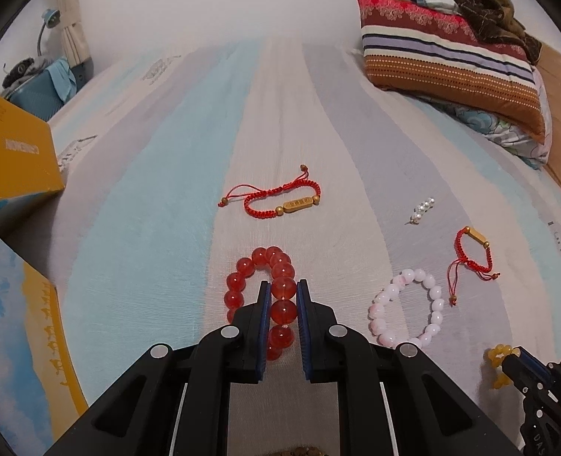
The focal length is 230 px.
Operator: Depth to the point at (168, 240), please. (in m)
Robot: Around 0.183 m.
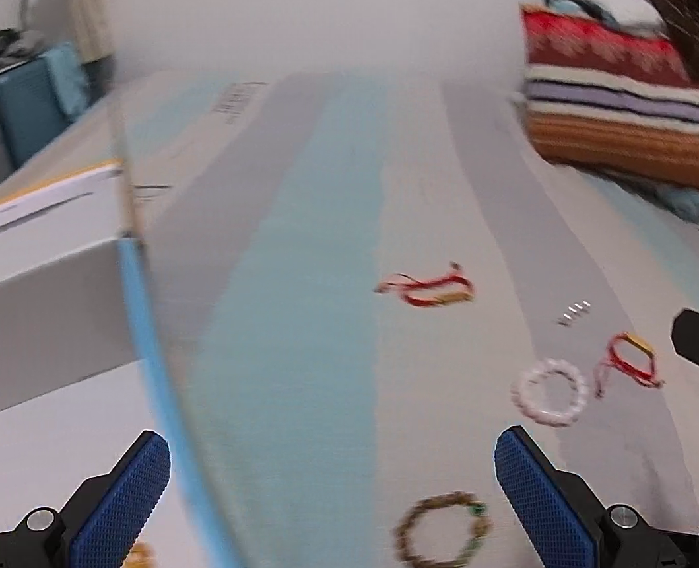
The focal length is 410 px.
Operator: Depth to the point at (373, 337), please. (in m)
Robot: Around 0.345 m.
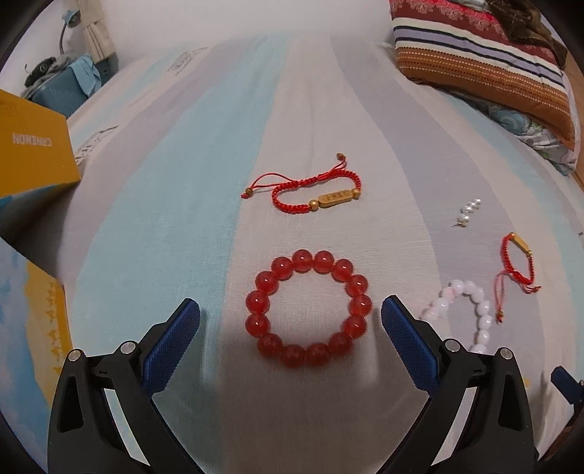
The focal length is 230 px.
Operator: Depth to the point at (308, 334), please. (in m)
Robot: Around 0.119 m.
